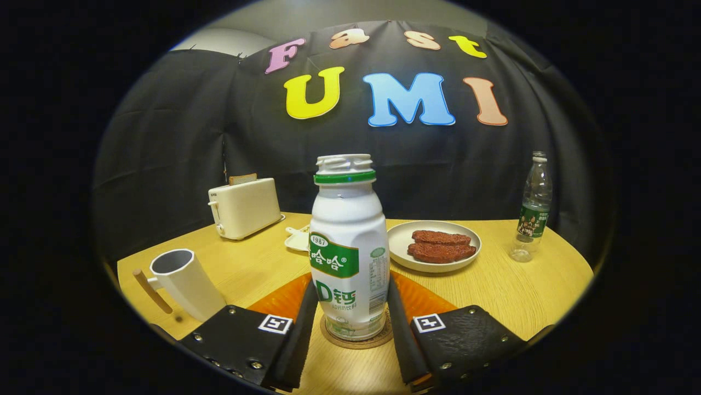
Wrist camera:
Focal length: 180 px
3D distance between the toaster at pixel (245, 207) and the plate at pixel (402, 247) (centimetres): 48.1
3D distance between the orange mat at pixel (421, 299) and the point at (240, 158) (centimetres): 132.5
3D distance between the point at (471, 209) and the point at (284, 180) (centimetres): 91.0
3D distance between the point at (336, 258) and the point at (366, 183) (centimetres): 5.4
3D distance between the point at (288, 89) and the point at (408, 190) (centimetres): 90.3
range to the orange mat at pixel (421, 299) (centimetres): 9.6
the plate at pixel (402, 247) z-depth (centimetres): 37.0
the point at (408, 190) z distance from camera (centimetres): 70.7
